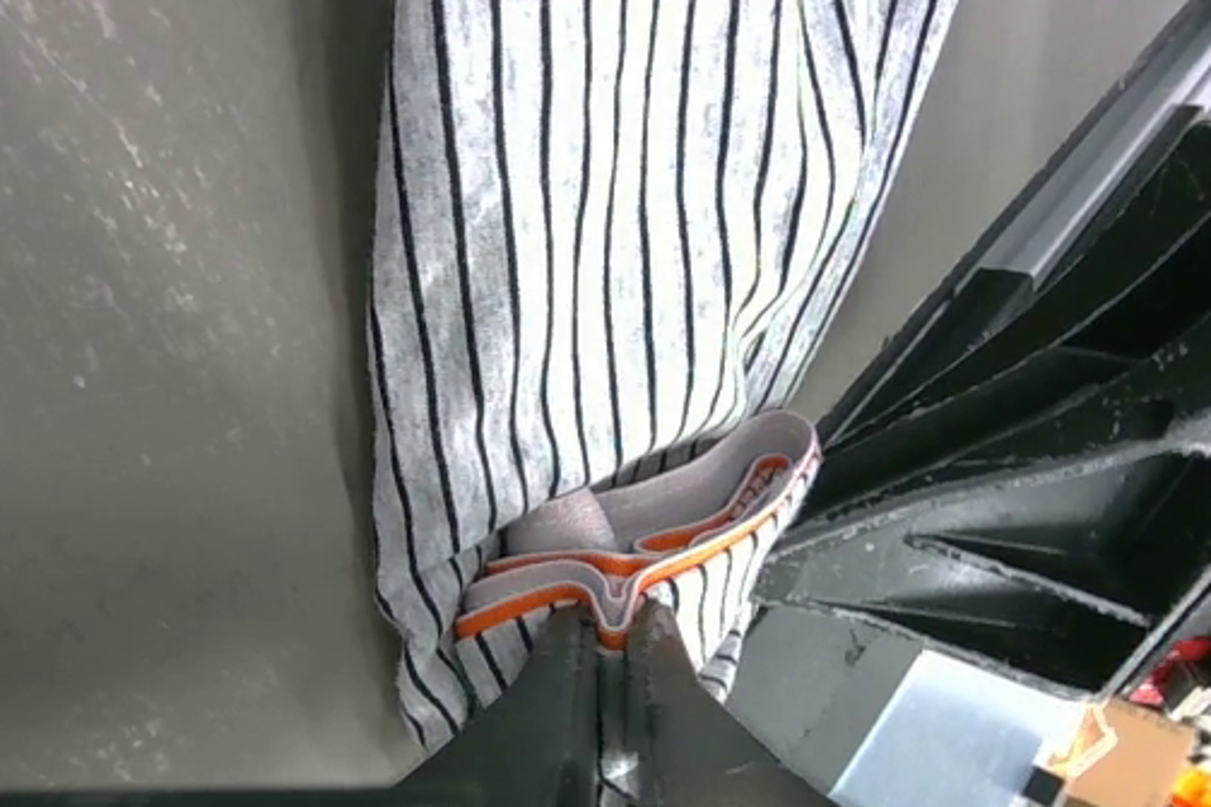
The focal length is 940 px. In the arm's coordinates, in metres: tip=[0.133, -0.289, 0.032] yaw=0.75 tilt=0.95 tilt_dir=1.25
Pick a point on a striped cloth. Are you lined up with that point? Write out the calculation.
Striped cloth: pixel (646, 126)
Spot straight below the gripper: (502, 576)
Offset right in the image ≈ 0.014 m
Offset up in the image ≈ 0.073 m
Image right, in the arm's axes = (cos(yaw), sin(yaw)) = (cos(0.75), sin(0.75)) = (0.732, 0.682)
Image up, in the arm's axes = (-sin(yaw), cos(yaw)) = (-0.682, 0.732)
Move = offset right * image right + offset up * image up = 0.014 * (0.732, 0.682) + 0.073 * (-0.682, 0.732) = (-0.040, 0.063) m
Target = tip + move = (0.133, -0.289) + (-0.040, 0.063) = (0.093, -0.226) m
Distance to move = sqrt((-0.040)^2 + 0.063^2) = 0.075 m
Lined up (within 0.02 m)? 0.075 >= 0.02, so no
